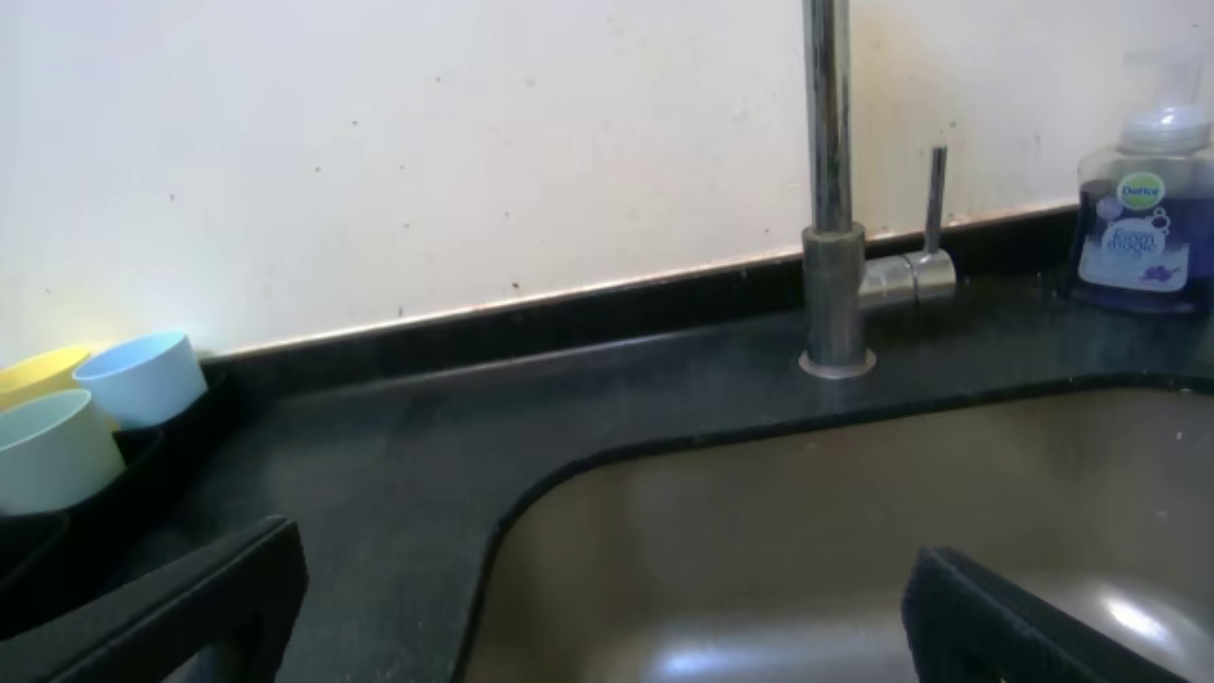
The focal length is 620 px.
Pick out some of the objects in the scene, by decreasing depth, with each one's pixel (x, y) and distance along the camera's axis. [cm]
light blue cup: [150, 380]; 46.5 cm
stainless steel sink: [780, 558]; 41.0 cm
soap dispenser bottle: [1144, 236]; 38.7 cm
metal faucet: [839, 283]; 38.1 cm
light green cup: [55, 450]; 37.9 cm
black tray: [52, 564]; 33.7 cm

